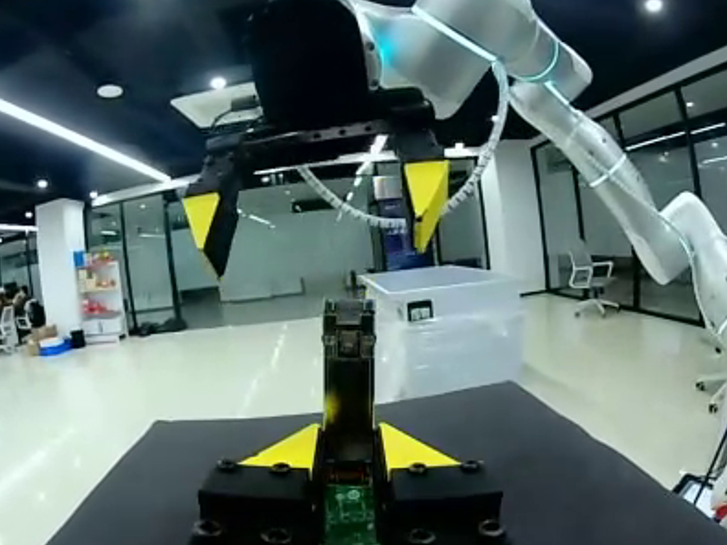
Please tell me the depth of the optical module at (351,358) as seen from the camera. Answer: 0.12 meters
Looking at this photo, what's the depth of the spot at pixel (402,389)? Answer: 2.40 meters
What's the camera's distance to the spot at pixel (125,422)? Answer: 2.27 meters
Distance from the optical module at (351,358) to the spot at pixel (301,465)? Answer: 0.04 meters
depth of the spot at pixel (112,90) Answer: 2.53 meters
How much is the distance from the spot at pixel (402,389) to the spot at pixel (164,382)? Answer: 2.29 meters
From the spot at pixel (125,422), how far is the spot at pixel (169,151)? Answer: 3.61 meters
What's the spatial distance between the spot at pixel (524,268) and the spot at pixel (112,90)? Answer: 5.41 meters
